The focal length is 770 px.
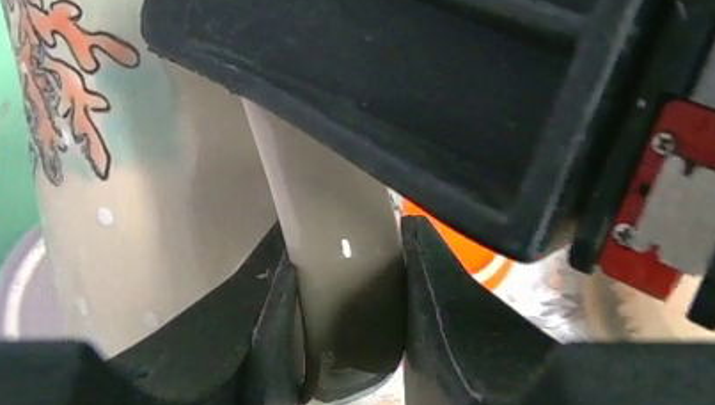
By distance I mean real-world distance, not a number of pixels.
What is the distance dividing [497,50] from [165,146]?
0.228 feet

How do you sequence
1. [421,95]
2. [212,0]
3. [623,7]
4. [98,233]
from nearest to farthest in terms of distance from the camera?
[623,7] < [421,95] < [212,0] < [98,233]

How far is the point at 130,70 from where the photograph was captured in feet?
0.429

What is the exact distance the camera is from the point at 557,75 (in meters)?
0.082

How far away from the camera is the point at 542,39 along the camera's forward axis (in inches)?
3.23

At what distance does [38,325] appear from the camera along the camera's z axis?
0.941 ft

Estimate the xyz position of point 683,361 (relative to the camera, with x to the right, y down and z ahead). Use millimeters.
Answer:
(15, 7, 35)

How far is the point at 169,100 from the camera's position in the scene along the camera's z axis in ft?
0.433

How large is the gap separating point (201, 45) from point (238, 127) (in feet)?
0.079

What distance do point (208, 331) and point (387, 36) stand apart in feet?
0.137

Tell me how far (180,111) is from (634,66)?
0.272 ft

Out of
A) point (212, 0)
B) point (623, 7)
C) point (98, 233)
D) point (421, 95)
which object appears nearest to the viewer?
point (623, 7)

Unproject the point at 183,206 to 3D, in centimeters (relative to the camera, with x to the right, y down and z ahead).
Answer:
(-3.1, 0.1, 13.8)

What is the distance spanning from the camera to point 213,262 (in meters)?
0.140

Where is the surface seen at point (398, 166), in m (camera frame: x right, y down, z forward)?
(0.004, -0.004, 0.084)

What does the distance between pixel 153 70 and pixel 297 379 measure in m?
0.057

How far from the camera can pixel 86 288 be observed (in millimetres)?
148

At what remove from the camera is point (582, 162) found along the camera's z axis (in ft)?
0.241

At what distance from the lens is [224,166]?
0.136 m

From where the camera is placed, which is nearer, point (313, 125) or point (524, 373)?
point (524, 373)

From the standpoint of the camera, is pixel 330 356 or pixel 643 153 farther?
pixel 330 356

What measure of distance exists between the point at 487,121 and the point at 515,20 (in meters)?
0.012

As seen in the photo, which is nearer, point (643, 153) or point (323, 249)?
point (643, 153)
